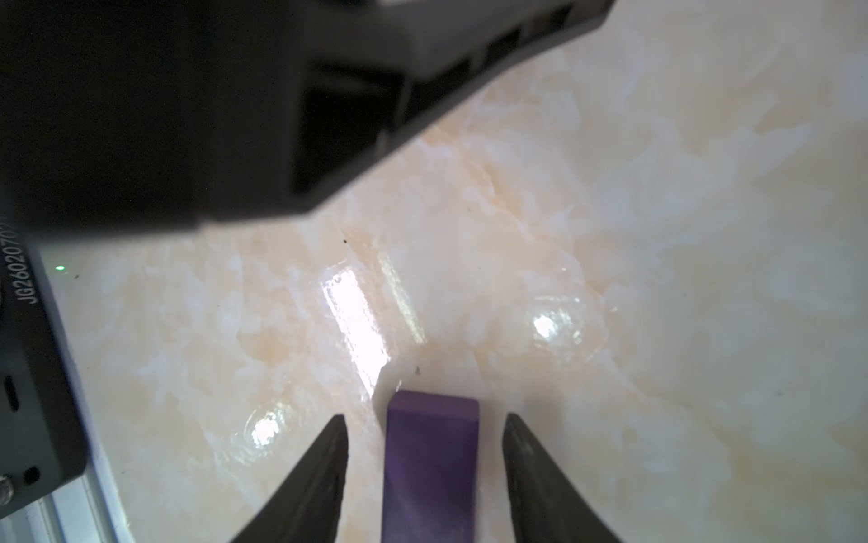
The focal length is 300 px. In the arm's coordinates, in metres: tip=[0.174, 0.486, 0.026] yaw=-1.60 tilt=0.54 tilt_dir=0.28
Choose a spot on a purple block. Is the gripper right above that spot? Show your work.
Purple block: pixel (429, 469)
Spot straight below the gripper: (426, 433)
Gap right in the picture ≈ 0.002 m
Gap up in the picture ≈ -0.009 m
Picture right, in the arm's axes = (cos(yaw), sin(yaw)) = (cos(-1.60), sin(-1.60)) = (-0.029, -1.000)
Picture up, in the arm's axes = (-sin(yaw), cos(yaw)) = (1.000, -0.029)
Move = gap right · picture right + gap up · picture up = 0.002 · (-0.029, -1.000) + (-0.009) · (1.000, -0.029) = (-0.009, -0.002) m
Goal = tip + move = (0.174, 0.486) + (-0.009, -0.002) = (0.165, 0.484) m
Distance to move = √((-0.009)² + (-0.002)²) = 0.009 m
Lined up (within 0.02 m)? 0.009 < 0.02, so yes
